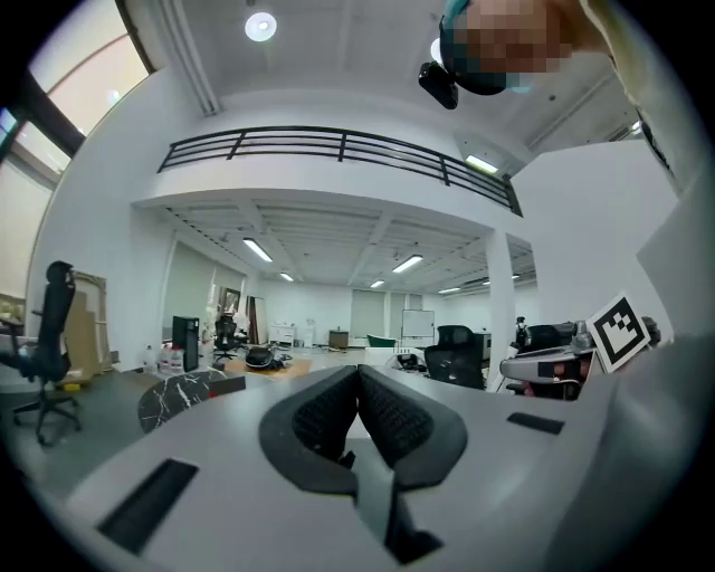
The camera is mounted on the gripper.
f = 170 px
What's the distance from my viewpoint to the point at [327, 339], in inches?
252.5 inches
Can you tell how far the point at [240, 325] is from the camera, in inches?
200.4 inches
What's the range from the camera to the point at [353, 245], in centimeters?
352.5 centimeters
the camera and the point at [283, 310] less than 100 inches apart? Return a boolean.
false
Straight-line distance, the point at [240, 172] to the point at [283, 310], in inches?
215.8 inches
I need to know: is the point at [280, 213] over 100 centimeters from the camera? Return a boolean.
true
